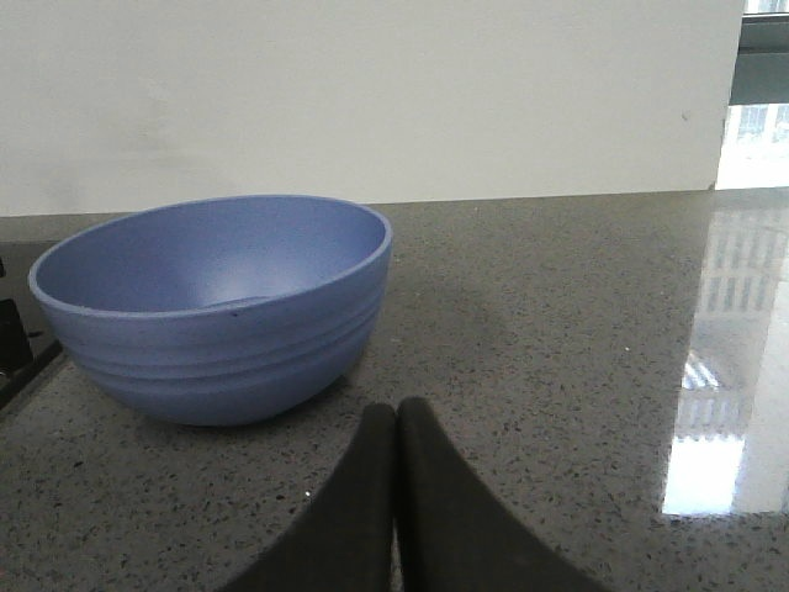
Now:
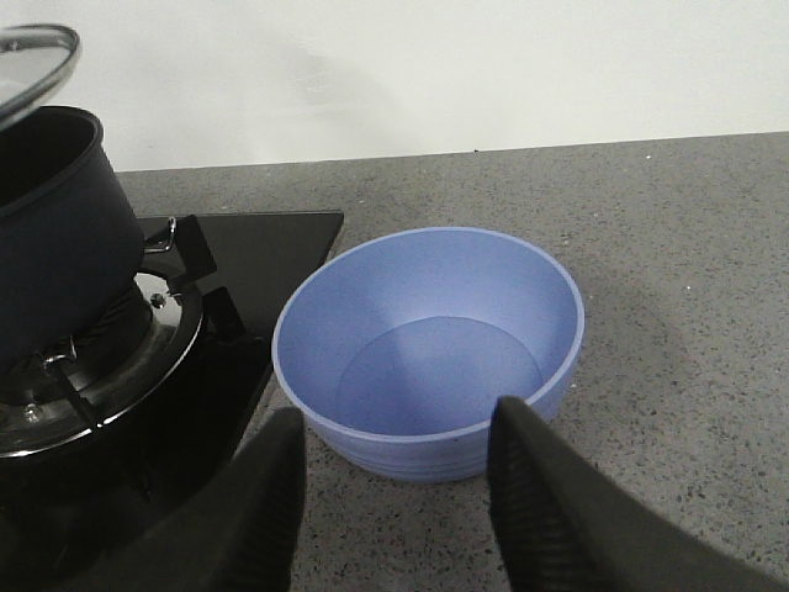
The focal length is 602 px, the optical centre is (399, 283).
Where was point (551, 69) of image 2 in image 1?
[387, 129]
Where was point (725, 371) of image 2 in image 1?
[541, 338]
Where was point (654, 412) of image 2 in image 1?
[472, 370]
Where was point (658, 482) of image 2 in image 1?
[475, 422]
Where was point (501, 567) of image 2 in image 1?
[293, 510]
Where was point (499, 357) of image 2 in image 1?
hidden
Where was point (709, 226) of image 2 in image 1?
[527, 248]
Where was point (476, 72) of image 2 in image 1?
[318, 127]
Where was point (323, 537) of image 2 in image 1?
[69, 504]
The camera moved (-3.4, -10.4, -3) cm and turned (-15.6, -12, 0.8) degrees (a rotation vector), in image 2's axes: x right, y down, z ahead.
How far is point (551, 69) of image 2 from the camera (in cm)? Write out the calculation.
In image 1: (387, 129)
Lens distortion: small
Without the rotation = (387, 129) rotated by (15.6, 12, -0.8) degrees = (518, -70)
Shift in y = -70 − 69 = -139 px
Pixels from centre = -70 − 283 = -353 px
Depth = (focal length × move down − pixels from centre × move ahead) ÷ shift = (602 × (-10.4) − (-353) × (-3)) ÷ (-139) = (-6260.8 − 1059) ÷ (-139) = -7319.8 ÷ (-139) = 52.7 cm
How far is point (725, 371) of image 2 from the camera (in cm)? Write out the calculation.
In image 1: (541, 338)
Lens distortion: small
Without the rotation = (541, 338) rotated by (15.6, 12, -0.8) degrees = (687, 167)
Shift in y = 167 − 371 = -204 px
Pixels from centre = 167 − 283 = -116 px
Depth = (focal length × move down − pixels from centre × move ahead) ÷ shift = (602 × (-10.4) − (-116) × (-3)) ÷ (-204) = (-6260.8 − 348) ÷ (-204) = -6608.8 ÷ (-204) = 32.4 cm
